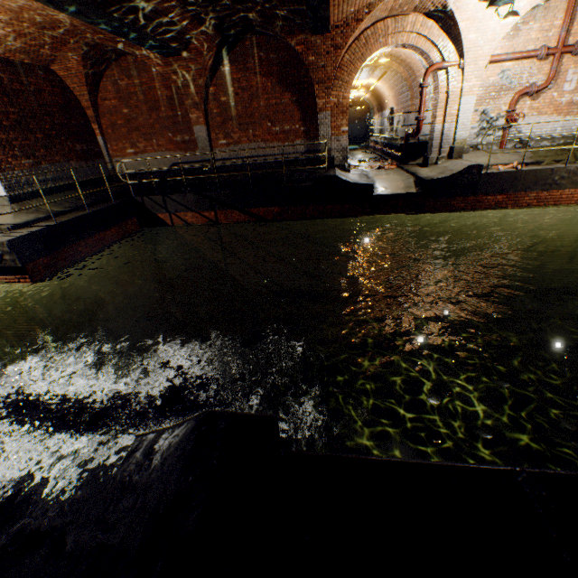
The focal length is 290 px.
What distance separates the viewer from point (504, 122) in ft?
34.2

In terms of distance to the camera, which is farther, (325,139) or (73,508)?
(325,139)

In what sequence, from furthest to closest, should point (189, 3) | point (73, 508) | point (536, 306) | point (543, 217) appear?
point (536, 306) > point (543, 217) > point (189, 3) > point (73, 508)

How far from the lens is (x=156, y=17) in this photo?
7461mm

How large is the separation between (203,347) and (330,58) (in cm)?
1108

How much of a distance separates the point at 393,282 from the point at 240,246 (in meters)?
6.37

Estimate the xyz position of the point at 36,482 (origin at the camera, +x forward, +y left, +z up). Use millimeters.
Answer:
(1727, 1508, -1157)

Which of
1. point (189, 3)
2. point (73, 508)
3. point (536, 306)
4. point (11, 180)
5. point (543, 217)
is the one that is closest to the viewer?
point (73, 508)

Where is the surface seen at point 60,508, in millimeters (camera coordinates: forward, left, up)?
(1560, 1235, -1182)

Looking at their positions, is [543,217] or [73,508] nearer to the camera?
[73,508]

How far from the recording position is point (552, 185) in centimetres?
919

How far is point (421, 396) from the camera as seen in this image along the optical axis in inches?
329

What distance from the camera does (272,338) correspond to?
10914mm

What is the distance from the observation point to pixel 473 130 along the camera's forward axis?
10672 mm

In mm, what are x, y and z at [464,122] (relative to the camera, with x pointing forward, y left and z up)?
(10438, -6344, 6018)

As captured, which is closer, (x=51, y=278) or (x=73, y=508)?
(x=73, y=508)

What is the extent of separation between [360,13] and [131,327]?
1269cm

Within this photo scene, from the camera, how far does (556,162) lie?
9586 mm

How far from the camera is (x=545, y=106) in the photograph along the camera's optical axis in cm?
1007

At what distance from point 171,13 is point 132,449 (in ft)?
33.3

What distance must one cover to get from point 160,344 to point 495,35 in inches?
595

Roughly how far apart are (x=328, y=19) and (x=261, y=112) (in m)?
4.06

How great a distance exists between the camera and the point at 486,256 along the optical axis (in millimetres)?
10594
